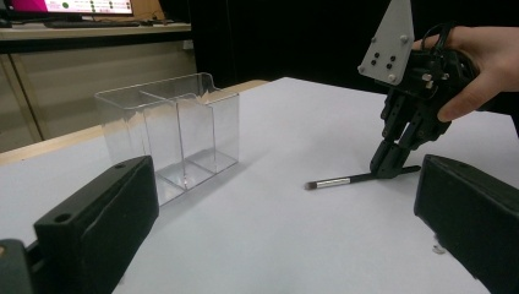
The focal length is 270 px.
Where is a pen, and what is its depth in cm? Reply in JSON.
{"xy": [359, 178], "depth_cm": 29.8}
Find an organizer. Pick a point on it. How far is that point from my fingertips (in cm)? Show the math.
Where the fingertips would meet: at (282, 164), depth ≈ 11.4 cm
Organizer: at (170, 118), depth ≈ 22.8 cm
Forward = object depth - fingertip depth = 22.8 - 11.4 = 11.4 cm
Right of the fingertips ≈ -8.6 cm
Down from the fingertips ≈ -3.2 cm
Straight-line distance = √(forward² + right² + down²) = √(11.4² + (-8.6)² + (-3.2)²) = 14.6 cm
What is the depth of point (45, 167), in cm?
31.1
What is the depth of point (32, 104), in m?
1.20
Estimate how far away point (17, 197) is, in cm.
26.1
